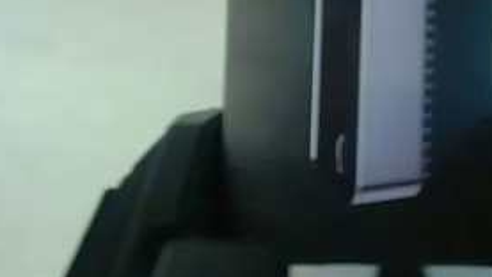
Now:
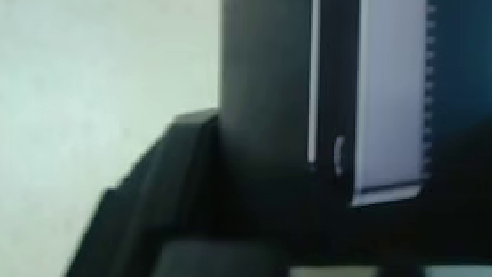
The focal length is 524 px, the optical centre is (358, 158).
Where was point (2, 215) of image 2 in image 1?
[55, 46]
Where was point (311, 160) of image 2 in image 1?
moved
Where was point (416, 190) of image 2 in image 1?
moved
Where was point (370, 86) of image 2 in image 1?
moved
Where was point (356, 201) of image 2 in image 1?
moved
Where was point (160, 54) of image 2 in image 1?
out of view
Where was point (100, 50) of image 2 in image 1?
out of view
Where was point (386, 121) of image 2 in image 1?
moved
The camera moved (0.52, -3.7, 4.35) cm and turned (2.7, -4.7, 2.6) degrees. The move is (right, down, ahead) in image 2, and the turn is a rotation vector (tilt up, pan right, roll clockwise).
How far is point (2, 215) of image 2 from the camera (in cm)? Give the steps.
In image 1: (55, 46)
Lens distortion: small
With the camera's turn undone = (55, 46) rotated by (-2.7, 4.7, -2.6) degrees = (108, 88)
Disparity in y = 88 - 215 = -127 px
Pixels from centre = 88 - 158 = -70 px
Depth = (focal length * move down - pixels from centre * move ahead) / disparity = (524 * (-3.7) - (-70) * 4.35) / (-127) = (-1938.8 - (-304.5)) / (-127) = -1634.3 / (-127) = 12.9 cm
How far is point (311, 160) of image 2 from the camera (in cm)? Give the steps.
In image 1: it moved, so can't triangulate
Depth by eye: about 9.5 cm
